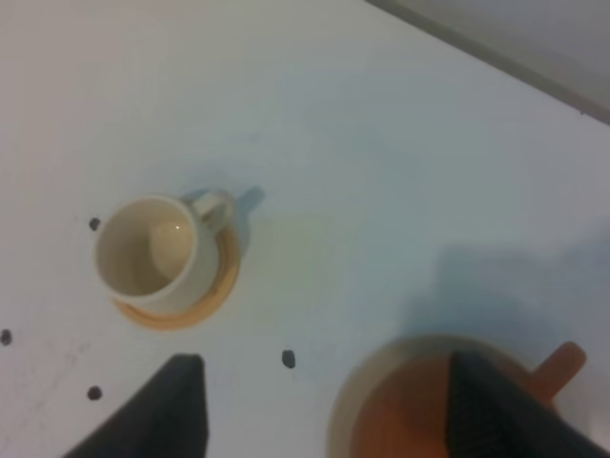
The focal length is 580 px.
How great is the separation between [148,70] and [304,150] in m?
0.116

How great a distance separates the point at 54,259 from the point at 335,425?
0.184 metres

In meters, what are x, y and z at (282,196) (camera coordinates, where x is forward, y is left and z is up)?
(0.327, 0.014, 0.019)

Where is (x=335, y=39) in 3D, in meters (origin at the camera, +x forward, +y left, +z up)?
(0.354, -0.017, 0.116)

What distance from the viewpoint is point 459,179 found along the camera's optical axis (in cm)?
31.6

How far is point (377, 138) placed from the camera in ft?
1.083

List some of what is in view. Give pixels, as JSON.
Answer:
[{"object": "teapot", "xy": [405, 415]}]

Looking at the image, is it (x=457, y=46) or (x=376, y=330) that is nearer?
(x=376, y=330)

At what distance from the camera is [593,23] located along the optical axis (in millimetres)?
316

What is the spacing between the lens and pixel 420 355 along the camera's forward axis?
0.925ft

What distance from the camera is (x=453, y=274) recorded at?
301mm

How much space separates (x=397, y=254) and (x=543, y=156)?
9.4cm

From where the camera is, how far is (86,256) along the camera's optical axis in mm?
335

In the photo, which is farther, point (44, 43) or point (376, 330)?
point (44, 43)

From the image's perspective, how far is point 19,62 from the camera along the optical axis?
0.382 metres

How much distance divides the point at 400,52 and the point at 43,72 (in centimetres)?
22.7

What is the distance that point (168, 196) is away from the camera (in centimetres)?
28.4
